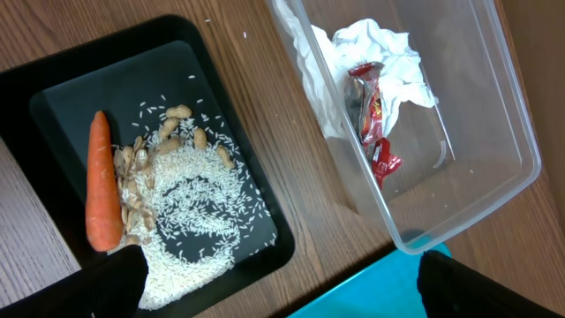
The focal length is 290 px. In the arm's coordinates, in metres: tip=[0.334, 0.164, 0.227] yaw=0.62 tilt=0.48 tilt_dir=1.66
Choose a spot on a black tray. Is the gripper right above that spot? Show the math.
Black tray: at (46, 145)
Going straight down, the gripper lands at: (229, 180)
Offset right in the image ≈ -0.177 m
Offset up in the image ≈ 0.038 m
Image right, in the arm's axes = (cos(yaw), sin(yaw)) = (cos(0.62), sin(0.62)) = (0.814, 0.581)
Image up, in the arm's axes = (-sin(yaw), cos(yaw)) = (-0.581, 0.814)
Move = offset right × image right + offset up × image up = -0.177 × (0.814, 0.581) + 0.038 × (-0.581, 0.814) = (-0.166, -0.072) m
New position = tip + move = (0.334, 0.164) + (-0.166, -0.072) = (0.168, 0.092) m
Distance to move = √((-0.166)² + (-0.072)²) = 0.181 m
Lined up (within 0.02 m)? 0.181 ≥ 0.02, so no
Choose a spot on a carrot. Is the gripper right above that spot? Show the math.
Carrot: at (104, 225)
Going straight down, the gripper lands at: (229, 180)
Offset right in the image ≈ -0.118 m
Offset up in the image ≈ -0.038 m
Image right, in the arm's axes = (cos(yaw), sin(yaw)) = (cos(0.62), sin(0.62)) = (0.814, 0.581)
Image up, in the arm's axes = (-sin(yaw), cos(yaw)) = (-0.581, 0.814)
Move = offset right × image right + offset up × image up = -0.118 × (0.814, 0.581) + (-0.038) × (-0.581, 0.814) = (-0.074, -0.099) m
New position = tip + move = (0.334, 0.164) + (-0.074, -0.099) = (0.260, 0.065) m
Distance to move = √((-0.074)² + (-0.099)²) = 0.124 m
Lined up (within 0.02 m)? 0.124 ≥ 0.02, so no
